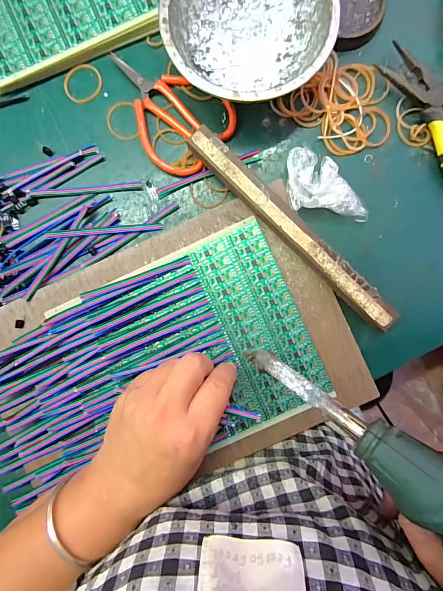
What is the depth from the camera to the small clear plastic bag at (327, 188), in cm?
27.2
